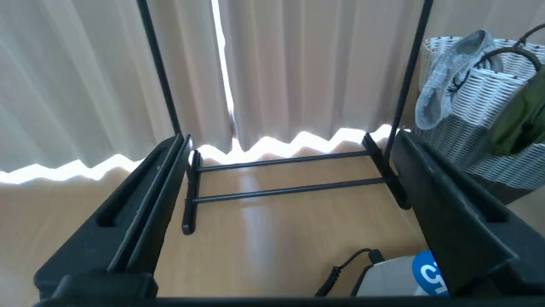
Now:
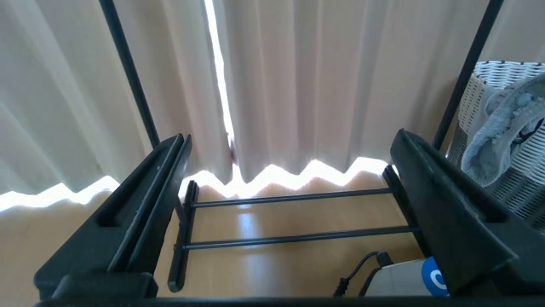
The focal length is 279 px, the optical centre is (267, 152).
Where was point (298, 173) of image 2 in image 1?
[289, 142]
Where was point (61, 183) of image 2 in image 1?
[78, 160]
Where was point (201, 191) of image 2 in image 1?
[204, 161]
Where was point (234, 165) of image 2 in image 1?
[234, 138]
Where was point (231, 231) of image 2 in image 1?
[232, 187]
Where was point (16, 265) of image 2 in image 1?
[47, 223]
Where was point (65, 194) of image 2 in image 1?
[81, 170]
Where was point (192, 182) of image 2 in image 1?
[196, 151]
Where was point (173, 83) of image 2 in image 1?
[180, 62]
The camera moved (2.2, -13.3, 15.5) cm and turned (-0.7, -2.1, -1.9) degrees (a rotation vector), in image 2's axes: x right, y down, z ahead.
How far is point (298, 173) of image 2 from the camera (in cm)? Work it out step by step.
In image 1: (289, 142)
Lens distortion: small
Corrected for the turn = (289, 142) rotated by (0.7, 2.1, 1.9) degrees = (300, 139)
Parallax in y = 139 - 173 = -34 px
Pixels from centre = 139 - 152 = -13 px
Depth = (focal length × move down - pixels from centre × move ahead) / parallax = (279 × (-13.3) - (-13) × 15.5) / (-34) = (-3710.7 - (-201.5)) / (-34) = -3509.2 / (-34) = 103.2 cm
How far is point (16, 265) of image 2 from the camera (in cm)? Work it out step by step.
In image 1: (47, 223)
Lens distortion: small
Corrected for the turn = (47, 223) rotated by (0.7, 2.1, 1.9) degrees = (62, 211)
Parallax in y = 211 - 265 = -54 px
Pixels from centre = 211 - 152 = 59 px
Depth = (focal length × move down - pixels from centre × move ahead) / parallax = (279 × (-13.3) - 59 × 15.5) / (-54) = (-3710.7 - 914.5) / (-54) = -4625.2 / (-54) = 85.7 cm
